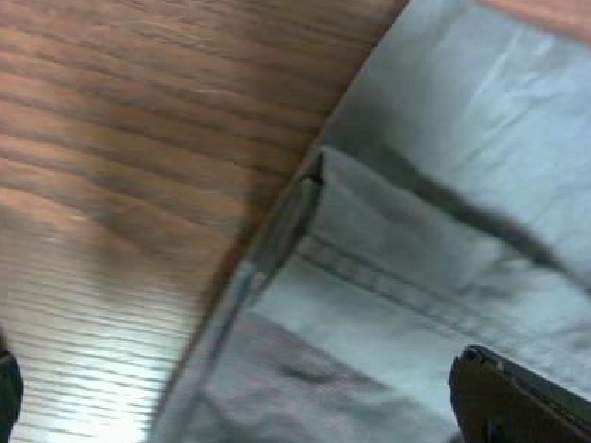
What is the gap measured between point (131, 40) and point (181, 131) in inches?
1.66

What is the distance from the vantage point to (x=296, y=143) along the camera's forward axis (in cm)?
18.9

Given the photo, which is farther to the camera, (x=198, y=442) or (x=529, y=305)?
(x=529, y=305)

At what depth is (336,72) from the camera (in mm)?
193

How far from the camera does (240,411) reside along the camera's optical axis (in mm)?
182

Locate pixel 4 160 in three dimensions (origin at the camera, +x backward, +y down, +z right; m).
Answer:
(-0.165, -0.024, -0.113)

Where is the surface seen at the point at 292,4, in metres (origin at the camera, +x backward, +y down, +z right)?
(-0.190, -0.090, -0.002)

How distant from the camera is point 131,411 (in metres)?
0.174

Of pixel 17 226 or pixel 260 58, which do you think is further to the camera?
pixel 260 58

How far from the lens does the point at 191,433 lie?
178 millimetres

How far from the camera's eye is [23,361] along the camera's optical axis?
16.5 cm

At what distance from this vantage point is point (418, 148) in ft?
0.655

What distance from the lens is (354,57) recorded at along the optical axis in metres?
0.195

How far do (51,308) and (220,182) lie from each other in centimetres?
8.2

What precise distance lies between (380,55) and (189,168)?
93mm

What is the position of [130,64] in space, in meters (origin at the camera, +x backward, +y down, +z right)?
(-0.176, -0.063, -0.066)

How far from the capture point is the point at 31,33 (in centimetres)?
16.7

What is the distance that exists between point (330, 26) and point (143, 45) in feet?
0.256

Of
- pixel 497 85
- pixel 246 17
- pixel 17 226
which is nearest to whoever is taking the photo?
pixel 17 226

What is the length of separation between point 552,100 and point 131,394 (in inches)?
8.50

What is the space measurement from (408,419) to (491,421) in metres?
0.117

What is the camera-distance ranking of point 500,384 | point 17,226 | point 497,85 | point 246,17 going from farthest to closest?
point 497,85, point 246,17, point 17,226, point 500,384
